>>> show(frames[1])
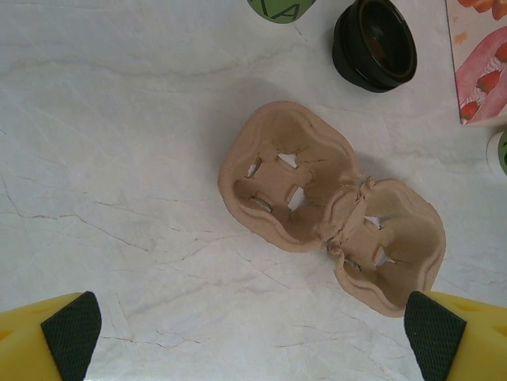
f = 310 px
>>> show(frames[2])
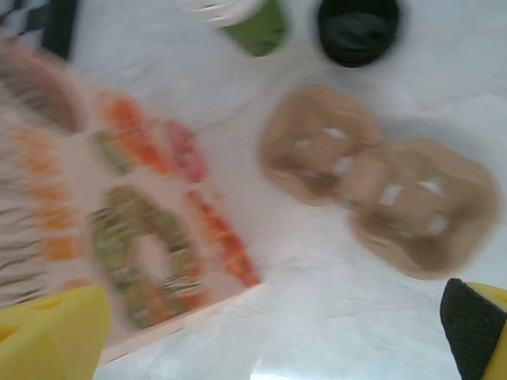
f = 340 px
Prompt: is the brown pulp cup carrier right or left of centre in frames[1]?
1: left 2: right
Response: 2

